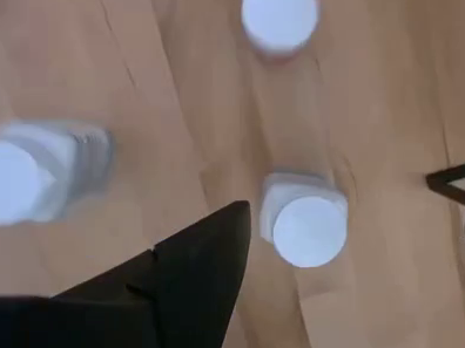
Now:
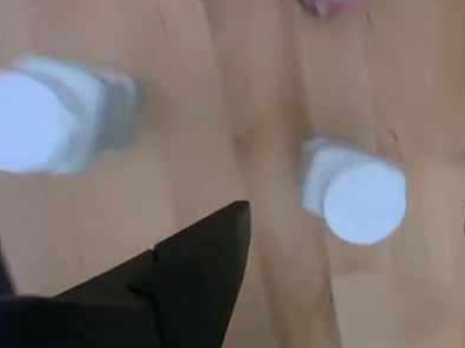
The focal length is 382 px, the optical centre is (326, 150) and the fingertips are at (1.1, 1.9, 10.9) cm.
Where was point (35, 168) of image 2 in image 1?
[17, 218]
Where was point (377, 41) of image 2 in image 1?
[326, 81]
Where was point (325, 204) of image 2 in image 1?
[275, 233]
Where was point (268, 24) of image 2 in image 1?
[227, 73]
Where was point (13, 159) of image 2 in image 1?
out of view
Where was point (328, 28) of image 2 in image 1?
[281, 73]
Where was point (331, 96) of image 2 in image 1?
[288, 133]
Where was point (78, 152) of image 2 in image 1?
[56, 201]
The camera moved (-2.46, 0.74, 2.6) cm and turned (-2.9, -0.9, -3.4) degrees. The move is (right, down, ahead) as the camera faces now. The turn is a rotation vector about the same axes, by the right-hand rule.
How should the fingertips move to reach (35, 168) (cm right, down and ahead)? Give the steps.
Match in image 1: (17, 218)
Lens distortion: small, but the point shifts too little to triangulate reliably
Estimated depth ≈ 14.3 cm
Right of the camera = (x - centre x) * depth / focal length = (35 - 326) * 14.3 / 382 = -10.9 cm
Down from the camera = (y - centre y) * depth / focal length = (168 - 150) * 14.3 / 382 = 0.7 cm
Offset = (right, down, depth) - fingertips = (-10.9, 0.7, 14.3) - (1.1, 1.9, 10.9) = (-12.0, -1.2, 3.4) cm
Between the fingers? no
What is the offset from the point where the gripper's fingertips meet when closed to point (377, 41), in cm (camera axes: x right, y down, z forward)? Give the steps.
Match in image 1: (326, 81)
Lens distortion: small
With the camera's turn undone = (326, 81) rotated by (2.9, 0.9, 3.4) degrees = (337, 61)
Parallax in x = 337 - 377 = -40 px
Pixels from centre = 337 - 326 = 11 px
Depth = (focal length * move right - pixels from centre * move ahead) / parallax = (382 * (-2.46) - 11 * 2.6) / (-40) = (-939.72 - 28.6) / (-40) = -968.32 / (-40) = 24.2 cm
Right of the camera = (x - centre x) * depth / focal length = (377 - 326) * 24.2 / 382 = 3.2 cm
Down from the camera = (y - centre y) * depth / focal length = (41 - 150) * 24.2 / 382 = -6.9 cm
Offset = (right, down, depth) - fingertips = (3.2, -6.9, 24.2) - (1.1, 1.9, 10.9) = (2.1, -8.8, 13.3) cm
Between the fingers? no
